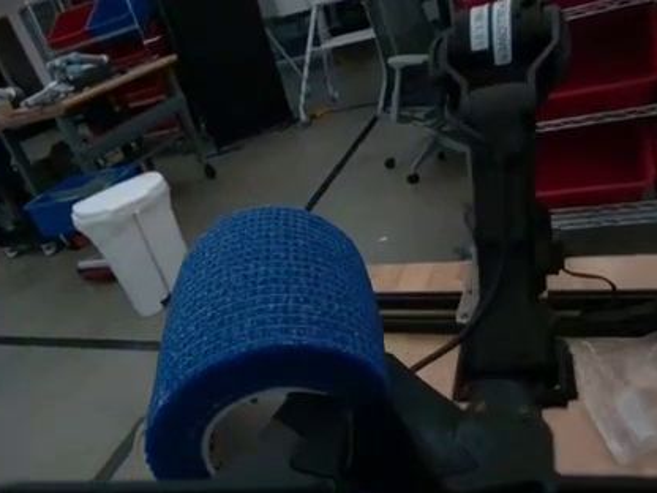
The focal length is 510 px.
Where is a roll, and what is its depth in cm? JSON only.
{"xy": [274, 321], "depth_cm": 8.6}
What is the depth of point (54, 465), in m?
1.898
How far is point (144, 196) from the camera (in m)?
2.373
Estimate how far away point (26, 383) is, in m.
2.439
